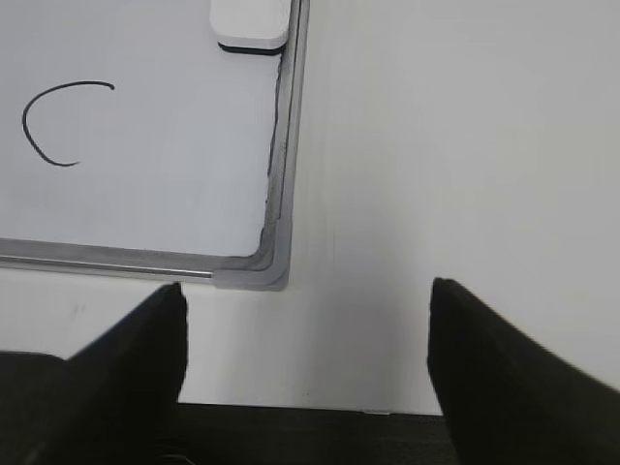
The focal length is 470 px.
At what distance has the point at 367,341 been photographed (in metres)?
0.311

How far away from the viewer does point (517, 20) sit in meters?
0.418

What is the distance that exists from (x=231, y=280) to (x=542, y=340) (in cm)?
20.8

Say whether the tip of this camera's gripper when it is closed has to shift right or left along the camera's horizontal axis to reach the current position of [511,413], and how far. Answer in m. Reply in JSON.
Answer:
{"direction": "right", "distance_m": 0.035}

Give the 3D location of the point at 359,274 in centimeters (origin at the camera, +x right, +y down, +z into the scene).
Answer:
(3.3, 4.1, 32.7)

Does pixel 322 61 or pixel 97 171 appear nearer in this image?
pixel 97 171

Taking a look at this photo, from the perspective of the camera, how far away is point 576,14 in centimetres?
42.3

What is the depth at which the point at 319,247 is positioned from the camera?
1.092 ft

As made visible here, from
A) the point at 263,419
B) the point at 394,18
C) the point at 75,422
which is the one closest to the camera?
the point at 75,422

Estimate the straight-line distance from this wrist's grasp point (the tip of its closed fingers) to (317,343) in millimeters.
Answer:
196

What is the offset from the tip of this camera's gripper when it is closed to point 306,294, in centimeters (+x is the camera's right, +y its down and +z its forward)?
(-0.3, 2.8, 19.9)

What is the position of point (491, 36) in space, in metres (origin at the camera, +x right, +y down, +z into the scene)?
(0.154, -0.153, 0.411)

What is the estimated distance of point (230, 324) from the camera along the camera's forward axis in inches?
12.22

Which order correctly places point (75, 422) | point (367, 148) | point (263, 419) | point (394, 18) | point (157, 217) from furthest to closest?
point (394, 18)
point (367, 148)
point (157, 217)
point (263, 419)
point (75, 422)

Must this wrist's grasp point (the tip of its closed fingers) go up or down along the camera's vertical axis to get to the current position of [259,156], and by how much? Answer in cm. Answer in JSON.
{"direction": "up", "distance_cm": 6.9}

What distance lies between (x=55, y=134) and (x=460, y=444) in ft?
1.143

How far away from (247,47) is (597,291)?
0.312 metres

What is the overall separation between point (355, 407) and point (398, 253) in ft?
0.346

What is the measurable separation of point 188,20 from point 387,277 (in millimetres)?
265

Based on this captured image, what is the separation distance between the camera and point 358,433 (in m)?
0.293

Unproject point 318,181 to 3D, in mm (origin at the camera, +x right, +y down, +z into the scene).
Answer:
(4, -25, 352)

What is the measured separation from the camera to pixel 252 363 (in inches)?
11.89

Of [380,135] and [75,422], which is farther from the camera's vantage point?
[380,135]

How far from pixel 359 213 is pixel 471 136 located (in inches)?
4.41

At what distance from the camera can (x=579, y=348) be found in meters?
0.315

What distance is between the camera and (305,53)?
39.5 centimetres

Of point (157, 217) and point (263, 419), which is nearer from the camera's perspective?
point (263, 419)
